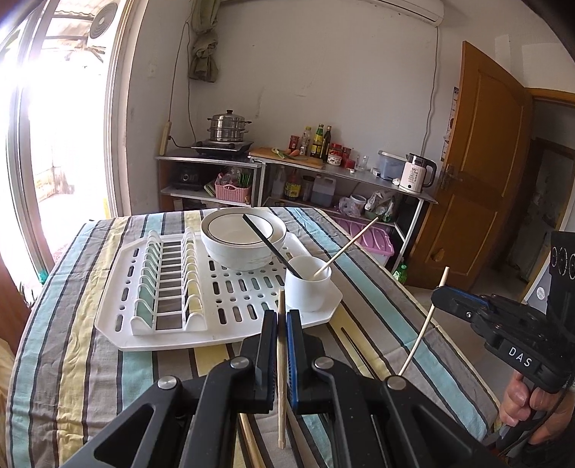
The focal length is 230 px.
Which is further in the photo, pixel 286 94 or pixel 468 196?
pixel 286 94

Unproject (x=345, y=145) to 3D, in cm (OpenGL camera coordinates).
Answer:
(43.2, 66.6, -162.0)

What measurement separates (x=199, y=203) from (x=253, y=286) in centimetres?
145.2

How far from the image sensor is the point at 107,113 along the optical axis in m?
0.90

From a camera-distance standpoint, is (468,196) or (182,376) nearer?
(182,376)

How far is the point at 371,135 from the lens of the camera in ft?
5.11

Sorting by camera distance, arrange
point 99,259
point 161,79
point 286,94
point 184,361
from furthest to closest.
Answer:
point 286,94 > point 161,79 > point 99,259 > point 184,361

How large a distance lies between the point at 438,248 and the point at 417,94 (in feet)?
3.88

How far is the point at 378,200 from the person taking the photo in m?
1.61

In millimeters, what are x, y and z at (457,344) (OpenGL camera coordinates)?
(1182, -722, -1153)

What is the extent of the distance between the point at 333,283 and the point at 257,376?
0.34 meters

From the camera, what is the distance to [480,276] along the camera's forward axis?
1.89 meters

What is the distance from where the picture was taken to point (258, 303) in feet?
1.15

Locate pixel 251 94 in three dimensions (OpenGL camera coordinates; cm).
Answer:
(-26.8, 107.1, -154.5)

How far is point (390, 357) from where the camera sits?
11.54 inches

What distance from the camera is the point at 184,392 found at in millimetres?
60

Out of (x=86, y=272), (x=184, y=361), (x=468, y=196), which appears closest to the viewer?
(x=184, y=361)

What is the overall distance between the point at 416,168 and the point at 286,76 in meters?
1.12

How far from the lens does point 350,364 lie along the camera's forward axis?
0.913 ft

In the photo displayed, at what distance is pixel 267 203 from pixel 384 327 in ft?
4.71

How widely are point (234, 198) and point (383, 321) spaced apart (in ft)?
4.09

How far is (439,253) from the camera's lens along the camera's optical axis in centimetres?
150.6

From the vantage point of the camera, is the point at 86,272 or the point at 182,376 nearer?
the point at 182,376
